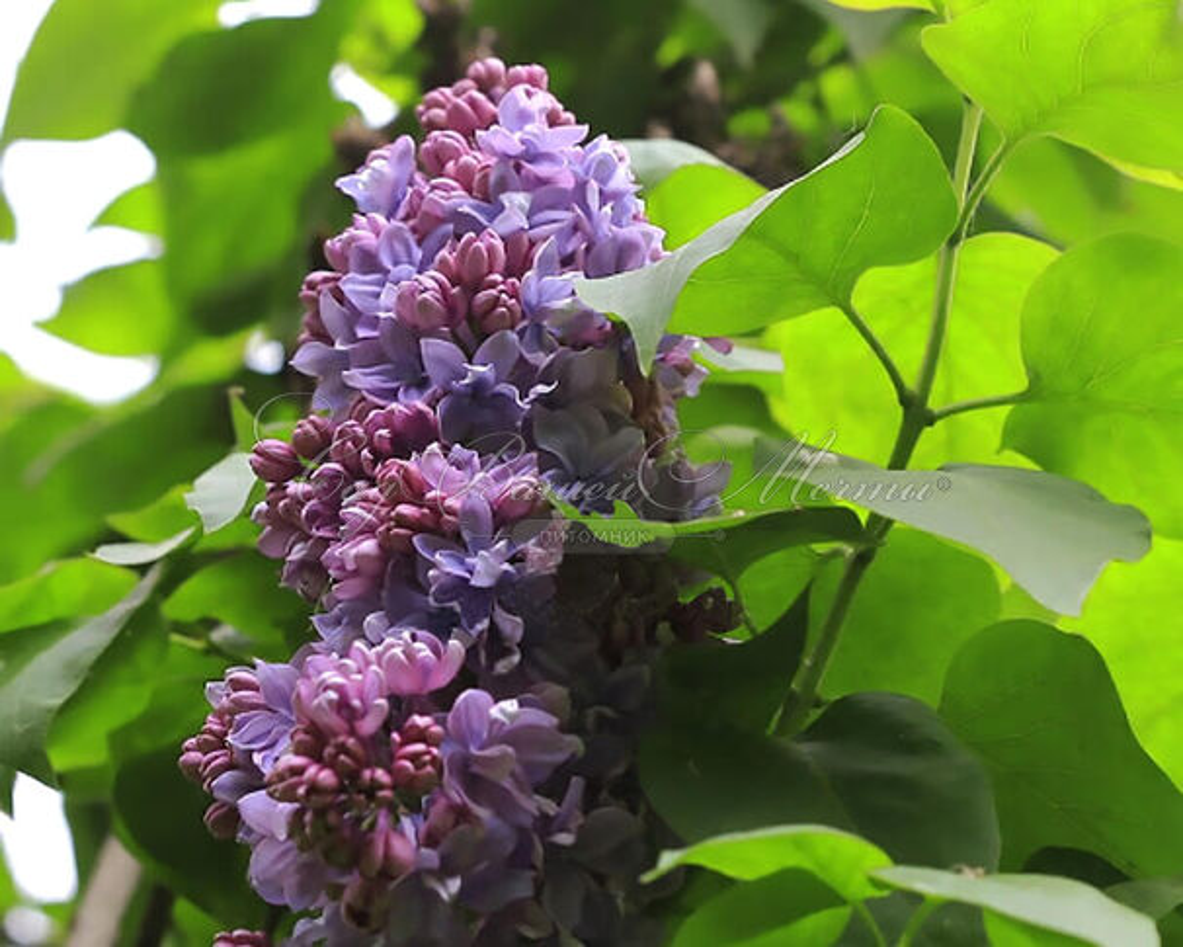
What's the z-distance of the flower stem at (x=906, y=424) from the camera? A rough figure will do. Tell me briefly.
Answer:
Around 404 mm.
Could you estimate how far the green leaf at (x=795, y=243) is from the camera? A rough figure will do. Tell me briefly.
Answer:
381 mm.
Find the depth of the surface at (x=383, y=617). A rough figure will do. Tell me briefly.
Answer:
352 mm, roughly.
what depth is the surface at (x=1031, y=122) at
A rough figure will do. Answer in a sentence.
Answer:
Its depth is about 399 mm.
The flower stem at (x=906, y=424) to the green leaf at (x=795, y=243), how far? A rough figure will do. Tell me briefly.
Answer:
Roughly 41 mm.
What distance is the surface at (x=934, y=578) from the camera at? A rough figure will do. Answer in a sentence.
Answer:
I'd say 416 mm.
